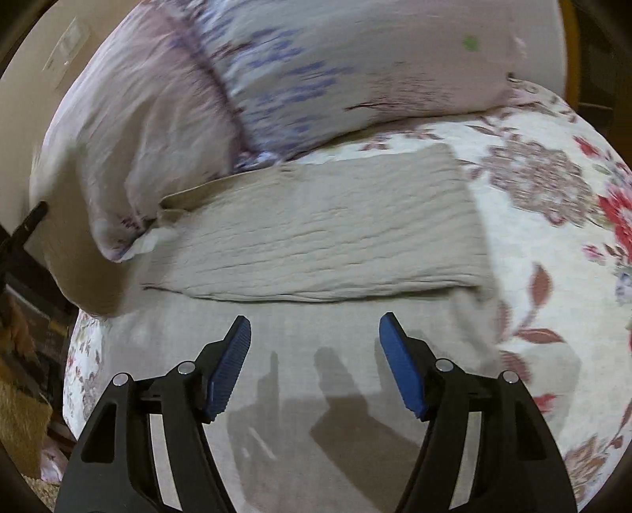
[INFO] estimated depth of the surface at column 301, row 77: 0.23m.
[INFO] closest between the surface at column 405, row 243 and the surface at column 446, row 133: The surface at column 405, row 243.
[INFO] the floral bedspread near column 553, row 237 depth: 0.16m.
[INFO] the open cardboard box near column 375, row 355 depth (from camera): Not in this picture.
